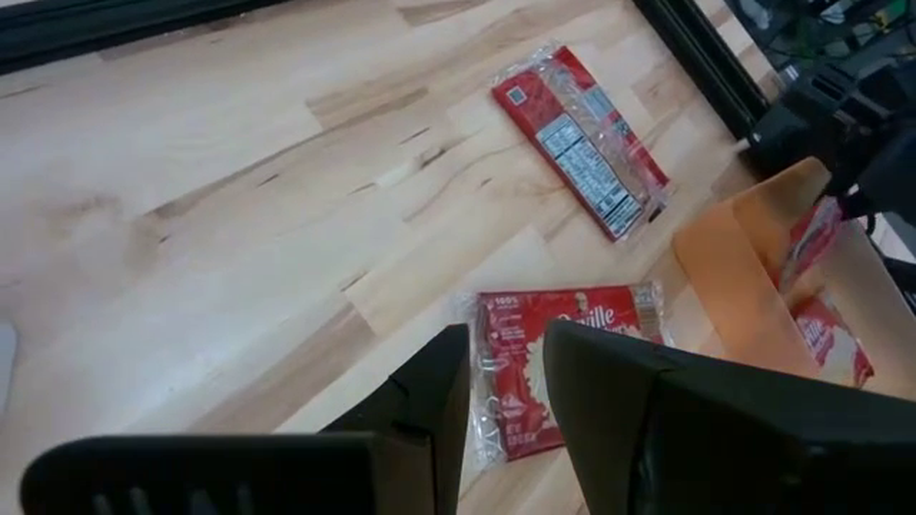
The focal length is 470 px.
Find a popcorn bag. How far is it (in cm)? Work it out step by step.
Position in the image: (548, 93)
Endpoints: (523, 63), (650, 218)
Size in pixels = √((650 - 523)² + (218 - 63)²) = 200 px
Actual size ≈ 17.5 cm
Distance from the camera = focal length × actual size / size in pixels = 470 × 17.5 / 200 = 41.1 cm
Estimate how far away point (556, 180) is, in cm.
38.7
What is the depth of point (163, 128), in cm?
26.3
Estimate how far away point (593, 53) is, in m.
0.464
